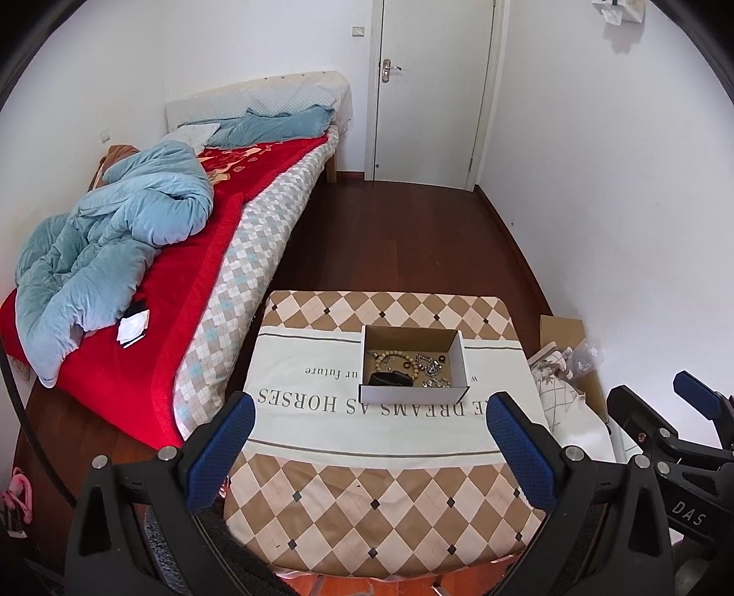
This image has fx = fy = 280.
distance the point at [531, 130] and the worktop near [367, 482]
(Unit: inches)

71.2

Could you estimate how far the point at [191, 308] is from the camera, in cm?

53.4

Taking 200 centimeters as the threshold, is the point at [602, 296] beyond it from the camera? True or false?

False.

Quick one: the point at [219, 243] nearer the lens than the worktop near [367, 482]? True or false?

False.

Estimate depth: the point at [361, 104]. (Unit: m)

1.689

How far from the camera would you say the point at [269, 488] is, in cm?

35.9

